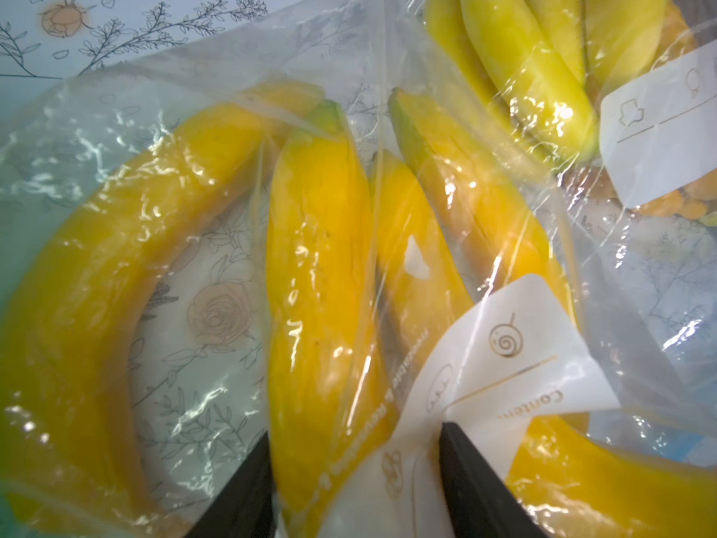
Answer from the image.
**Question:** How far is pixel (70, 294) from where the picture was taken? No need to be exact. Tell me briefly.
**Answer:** 0.10 m, roughly.

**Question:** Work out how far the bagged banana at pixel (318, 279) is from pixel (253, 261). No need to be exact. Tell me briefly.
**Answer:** Around 0.07 m, point to point.

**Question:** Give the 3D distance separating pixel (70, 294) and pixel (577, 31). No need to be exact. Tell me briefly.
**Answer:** ~0.23 m

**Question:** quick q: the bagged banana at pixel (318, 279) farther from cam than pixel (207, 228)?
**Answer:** nope

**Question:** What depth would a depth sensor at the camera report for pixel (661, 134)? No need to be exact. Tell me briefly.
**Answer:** It's about 0.13 m away.

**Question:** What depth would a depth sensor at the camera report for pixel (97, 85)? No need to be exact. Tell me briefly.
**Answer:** Estimated at 0.15 m.

